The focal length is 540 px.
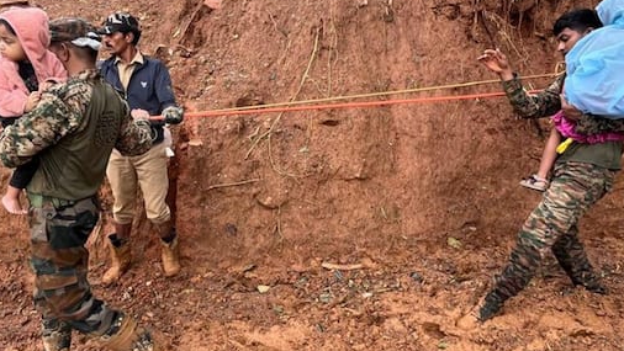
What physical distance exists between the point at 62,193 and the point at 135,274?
1.58 m

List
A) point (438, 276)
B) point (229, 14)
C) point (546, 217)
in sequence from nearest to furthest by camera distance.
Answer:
point (546, 217) → point (438, 276) → point (229, 14)

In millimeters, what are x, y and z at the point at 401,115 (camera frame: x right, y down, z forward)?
(731, -493, 4345)

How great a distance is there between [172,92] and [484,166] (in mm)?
2494

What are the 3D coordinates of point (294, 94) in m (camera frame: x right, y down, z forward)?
(-0.15, -0.68, 4.45)

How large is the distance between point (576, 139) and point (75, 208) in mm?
2704

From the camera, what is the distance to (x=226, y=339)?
133 inches

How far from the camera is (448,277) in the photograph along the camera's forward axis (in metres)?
3.81

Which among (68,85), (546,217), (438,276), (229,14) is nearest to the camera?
(68,85)

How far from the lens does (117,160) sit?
365 centimetres

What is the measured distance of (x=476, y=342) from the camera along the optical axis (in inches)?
124

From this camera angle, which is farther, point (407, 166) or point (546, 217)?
point (407, 166)

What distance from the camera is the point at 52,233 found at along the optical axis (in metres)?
2.63

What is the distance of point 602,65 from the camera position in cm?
273

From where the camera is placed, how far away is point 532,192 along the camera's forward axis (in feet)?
14.3

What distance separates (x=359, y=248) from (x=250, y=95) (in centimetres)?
152

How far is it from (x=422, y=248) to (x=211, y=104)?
2029 mm

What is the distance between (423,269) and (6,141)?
9.04ft

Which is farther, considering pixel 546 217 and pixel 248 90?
pixel 248 90

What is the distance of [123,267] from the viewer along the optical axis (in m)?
4.02

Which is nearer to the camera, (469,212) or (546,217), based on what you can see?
(546,217)

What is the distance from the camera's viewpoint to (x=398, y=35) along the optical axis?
452cm

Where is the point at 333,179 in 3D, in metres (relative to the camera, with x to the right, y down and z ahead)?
(0.17, 0.03, 4.26)
